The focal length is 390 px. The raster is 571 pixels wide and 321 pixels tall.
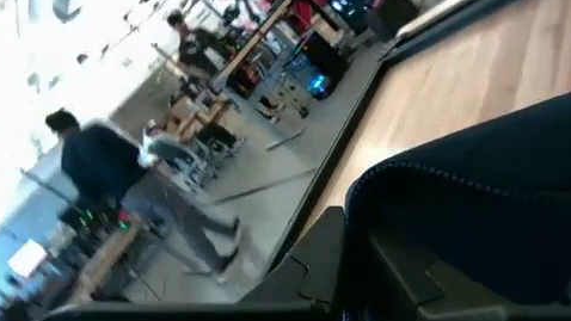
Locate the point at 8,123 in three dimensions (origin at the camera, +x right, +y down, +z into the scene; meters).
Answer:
(-2.833, -0.381, 4.156)

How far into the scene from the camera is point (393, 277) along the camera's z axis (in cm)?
6.6

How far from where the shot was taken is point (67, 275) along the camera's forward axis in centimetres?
370.1

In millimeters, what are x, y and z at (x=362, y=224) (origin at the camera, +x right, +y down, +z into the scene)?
(18, 15, 89)

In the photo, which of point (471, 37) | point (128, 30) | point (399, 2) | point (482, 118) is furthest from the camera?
point (128, 30)

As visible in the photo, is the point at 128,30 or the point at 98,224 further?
the point at 128,30

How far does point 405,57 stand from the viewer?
31.58 inches

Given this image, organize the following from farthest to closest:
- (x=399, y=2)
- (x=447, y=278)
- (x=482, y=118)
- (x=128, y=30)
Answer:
(x=128, y=30)
(x=399, y=2)
(x=482, y=118)
(x=447, y=278)

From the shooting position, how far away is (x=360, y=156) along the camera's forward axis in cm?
65.4

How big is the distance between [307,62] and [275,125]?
837 millimetres

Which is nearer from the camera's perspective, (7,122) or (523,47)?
(523,47)

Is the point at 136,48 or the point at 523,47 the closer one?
the point at 523,47

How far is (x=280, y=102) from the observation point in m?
4.66

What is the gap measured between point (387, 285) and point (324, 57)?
4.62 metres

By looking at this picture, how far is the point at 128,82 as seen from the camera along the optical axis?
15.346 feet

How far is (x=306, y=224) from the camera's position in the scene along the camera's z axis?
2.067ft

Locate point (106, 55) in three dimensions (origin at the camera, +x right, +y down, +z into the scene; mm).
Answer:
(-2047, -1212, 4584)

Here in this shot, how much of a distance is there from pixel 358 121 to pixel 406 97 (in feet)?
0.37

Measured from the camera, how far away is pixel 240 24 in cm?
470.8

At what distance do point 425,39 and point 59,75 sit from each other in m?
4.61

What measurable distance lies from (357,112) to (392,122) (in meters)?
0.12

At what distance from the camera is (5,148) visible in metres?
4.09

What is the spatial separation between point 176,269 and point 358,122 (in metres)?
3.60
